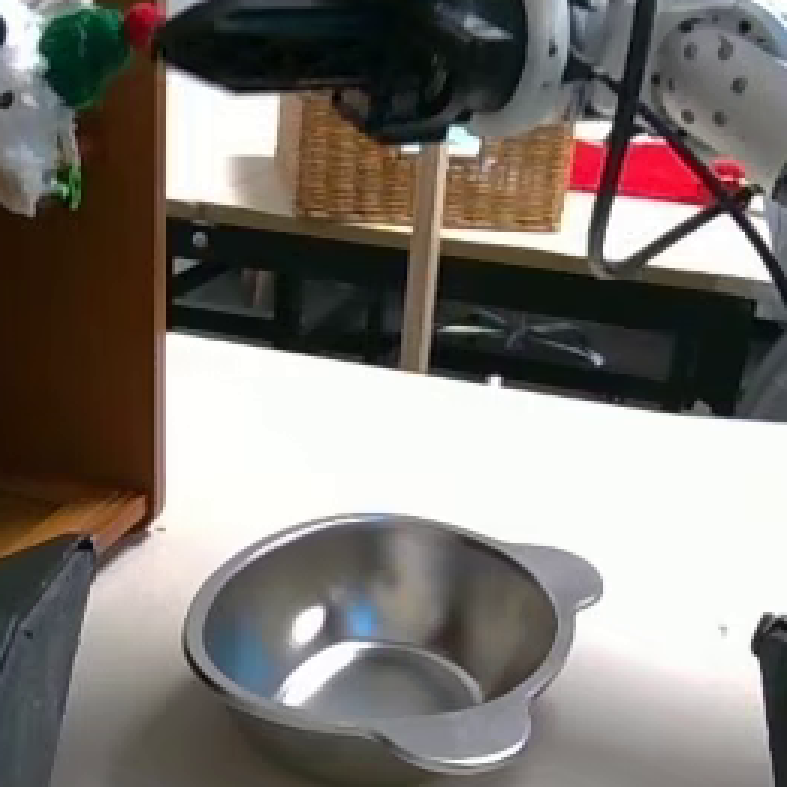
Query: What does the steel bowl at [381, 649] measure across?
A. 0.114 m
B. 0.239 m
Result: A
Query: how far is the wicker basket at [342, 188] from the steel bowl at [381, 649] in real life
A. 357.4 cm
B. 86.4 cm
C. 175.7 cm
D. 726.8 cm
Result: B
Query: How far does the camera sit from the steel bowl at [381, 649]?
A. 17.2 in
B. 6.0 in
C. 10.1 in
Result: A
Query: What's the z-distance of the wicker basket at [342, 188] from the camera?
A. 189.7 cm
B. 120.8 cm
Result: B
